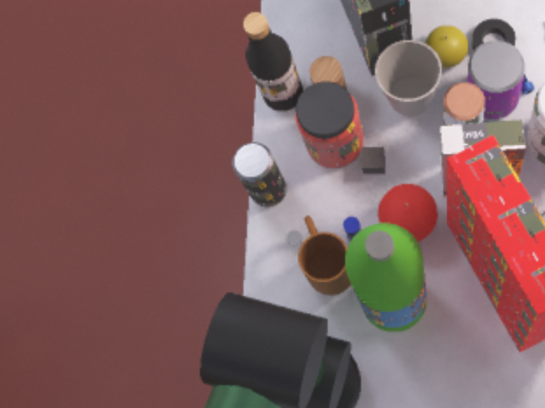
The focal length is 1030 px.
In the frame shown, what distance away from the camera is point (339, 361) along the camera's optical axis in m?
1.169

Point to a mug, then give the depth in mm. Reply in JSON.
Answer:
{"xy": [323, 261], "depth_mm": 1407}

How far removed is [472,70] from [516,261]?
345 mm

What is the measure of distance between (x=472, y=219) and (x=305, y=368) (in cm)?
32.4

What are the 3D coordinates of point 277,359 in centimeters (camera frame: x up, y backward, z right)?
(-14.2, -95.1, 0.5)

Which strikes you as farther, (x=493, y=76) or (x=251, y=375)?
(x=493, y=76)

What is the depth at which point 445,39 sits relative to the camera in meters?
1.411

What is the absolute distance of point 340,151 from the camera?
137.6cm

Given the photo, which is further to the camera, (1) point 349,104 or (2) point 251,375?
(1) point 349,104

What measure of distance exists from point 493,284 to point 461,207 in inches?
4.85

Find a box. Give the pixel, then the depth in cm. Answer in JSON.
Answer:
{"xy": [509, 246], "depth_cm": 109.0}

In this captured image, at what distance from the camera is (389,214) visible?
134.5 centimetres

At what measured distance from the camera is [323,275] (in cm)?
140.2

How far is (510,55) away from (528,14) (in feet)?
0.528

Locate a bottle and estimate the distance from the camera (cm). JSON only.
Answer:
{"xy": [388, 275], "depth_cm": 112.0}

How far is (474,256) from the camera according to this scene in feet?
4.272

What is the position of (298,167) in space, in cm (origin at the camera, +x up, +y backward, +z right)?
(5.2, -145.5, 3.7)

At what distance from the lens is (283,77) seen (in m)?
1.375

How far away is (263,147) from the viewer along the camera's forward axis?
4.355 feet
